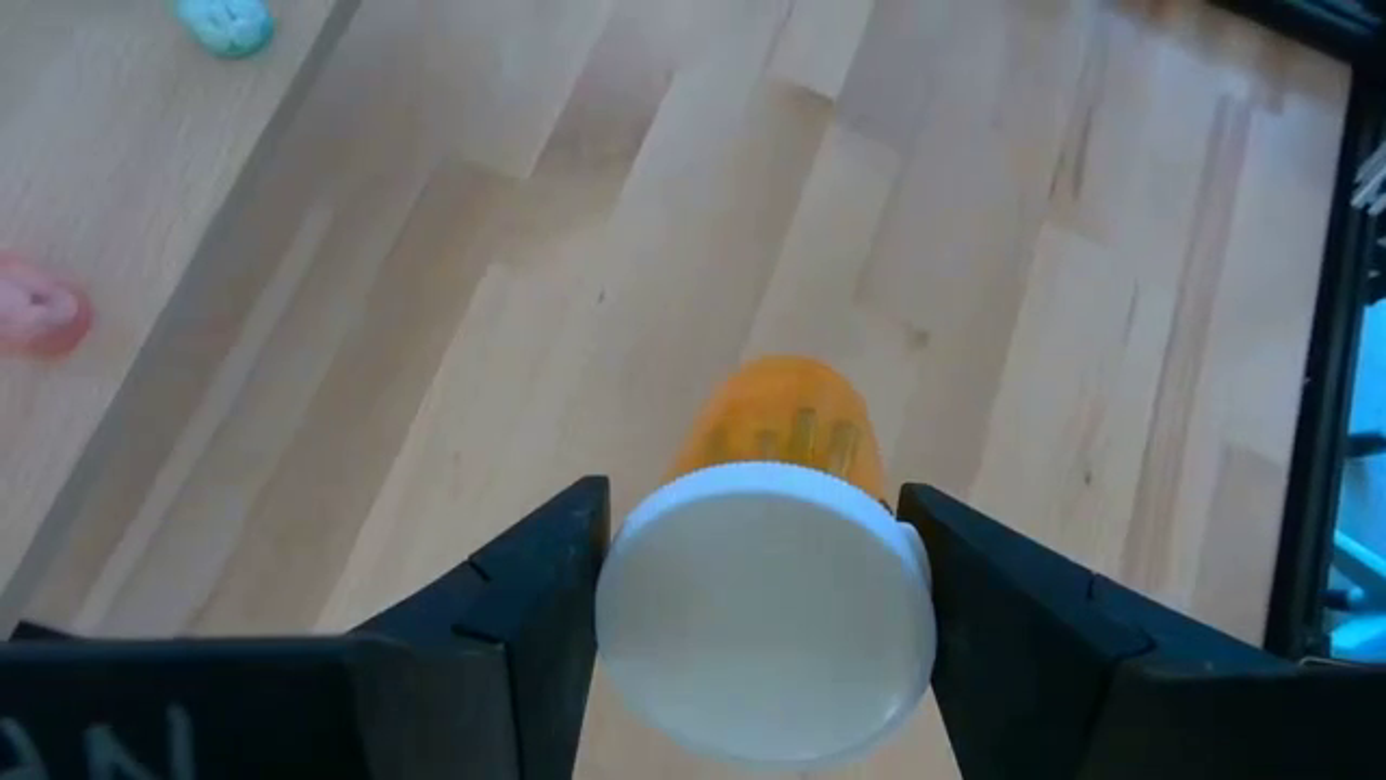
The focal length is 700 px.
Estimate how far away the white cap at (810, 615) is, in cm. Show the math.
Physical size ≈ 4.3 cm
Opposite edges: (596, 615), (934, 615)
Apparent size = 934 - 596 = 338 px
Distance = focal length · physical size / apparent size = 700 · 4.3 / 338 = 8.9 cm
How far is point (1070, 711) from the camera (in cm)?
6.6
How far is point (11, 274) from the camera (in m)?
0.179
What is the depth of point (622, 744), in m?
0.332
